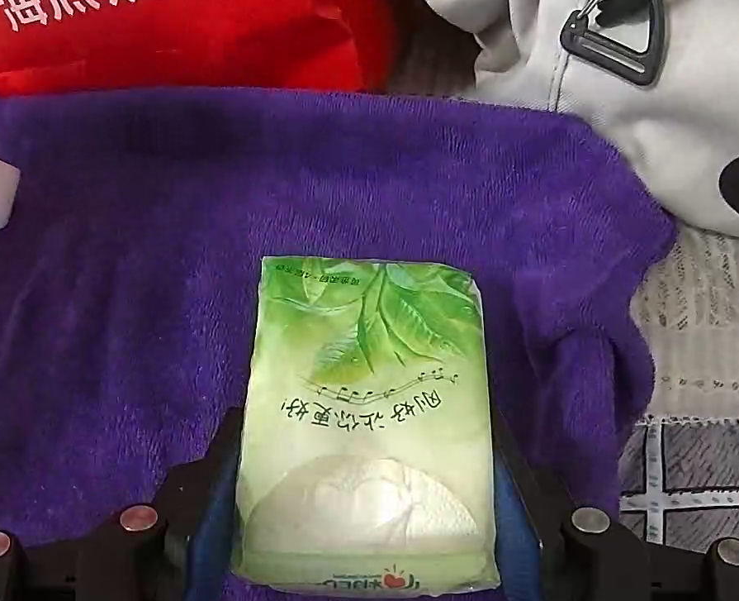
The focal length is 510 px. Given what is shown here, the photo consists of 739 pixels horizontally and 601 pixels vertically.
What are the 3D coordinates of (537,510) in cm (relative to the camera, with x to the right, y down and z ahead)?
(2.8, 3.5, 7.6)

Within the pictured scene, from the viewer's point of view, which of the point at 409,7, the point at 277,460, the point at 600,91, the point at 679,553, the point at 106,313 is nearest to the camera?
the point at 679,553

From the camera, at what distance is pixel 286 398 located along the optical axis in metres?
0.096

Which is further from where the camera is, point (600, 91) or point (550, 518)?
point (600, 91)

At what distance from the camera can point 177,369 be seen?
162mm

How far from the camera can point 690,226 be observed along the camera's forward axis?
0.175 meters

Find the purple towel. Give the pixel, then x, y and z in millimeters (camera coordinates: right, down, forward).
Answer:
(107,308), at (-99, 3, 176)

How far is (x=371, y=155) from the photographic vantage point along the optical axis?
0.574ft

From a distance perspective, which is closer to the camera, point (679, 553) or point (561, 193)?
point (679, 553)

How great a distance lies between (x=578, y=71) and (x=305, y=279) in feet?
0.361

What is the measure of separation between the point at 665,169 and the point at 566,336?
7.5 centimetres

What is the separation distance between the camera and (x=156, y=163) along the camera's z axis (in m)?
0.201

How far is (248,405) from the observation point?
0.313 feet

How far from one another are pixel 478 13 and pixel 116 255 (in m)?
0.166

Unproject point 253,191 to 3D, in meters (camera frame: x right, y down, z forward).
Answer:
(-0.045, -0.042, 0.190)

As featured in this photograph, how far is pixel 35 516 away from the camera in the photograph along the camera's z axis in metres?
0.139

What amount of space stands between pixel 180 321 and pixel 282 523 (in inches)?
4.15

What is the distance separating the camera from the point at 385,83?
20.7 cm

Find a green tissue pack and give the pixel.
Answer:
(367, 416)
